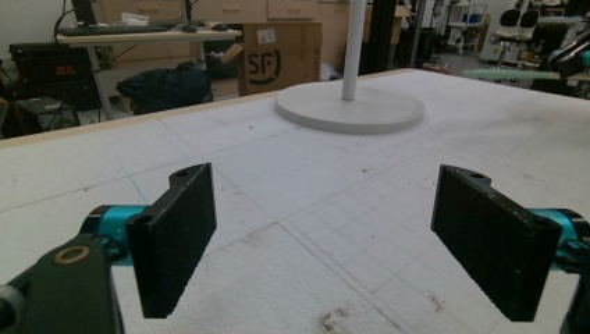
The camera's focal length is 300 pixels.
> Please tell me the depth of point (341,312) as seen from the camera.
A: 15.1cm B: 30.5cm C: 3.7cm D: 7.5cm
A
> Of the two, point (462,184) and point (320,14), which one is farther back?
A: point (320,14) B: point (462,184)
A
> So how far away from us is point (2,156) in this picture?
A: 46.2cm B: 29.2cm
B
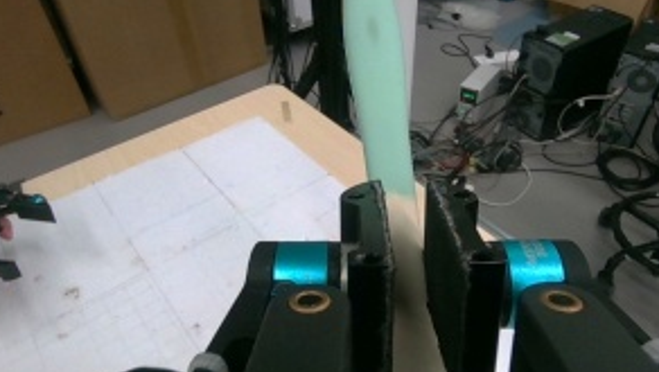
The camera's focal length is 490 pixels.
> Please tell me the depth of point (382,316) as seen from the camera.
A: 7.7cm B: 3.6cm
A
> Of the two, point (28,215) and point (19,156), which one is farther back?
A: point (28,215) B: point (19,156)
B
> So how far away from us is point (423,64) in this picture?
A: 222.4cm B: 75.3cm C: 129.4cm D: 382.4cm
A
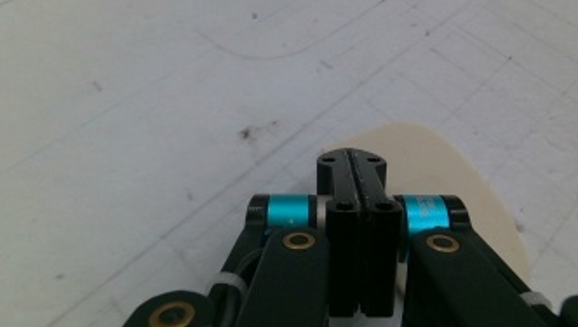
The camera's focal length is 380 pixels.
> Please tell me the depth of point (429,13) as seen from the camera.
A: 8.2cm B: 16.1cm
B
> Of the two, point (309,206) and point (208,138), which one is farther back?
A: point (208,138) B: point (309,206)
A
> So how far away from us is point (32,53) in this picture?
A: 8.1cm B: 14.8cm
B
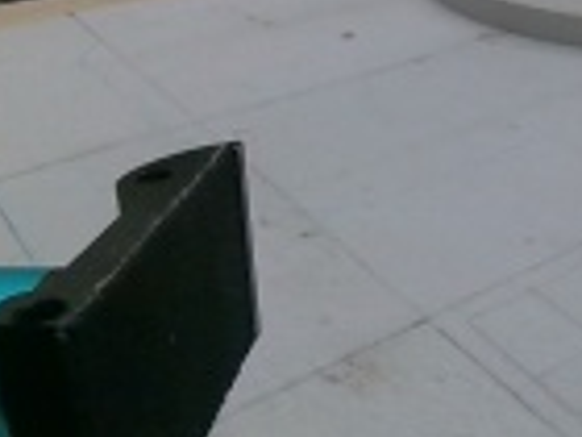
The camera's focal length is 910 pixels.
> Please tell me the depth of point (559,160) as seen from the camera.
A: 13.7cm B: 26.8cm
B
> Of the two, point (380,384) and point (463,151), which one is farther back?
A: point (463,151) B: point (380,384)
A
> So how far away from us is point (554,43) in this picture?
A: 17.0cm B: 34.7cm
B
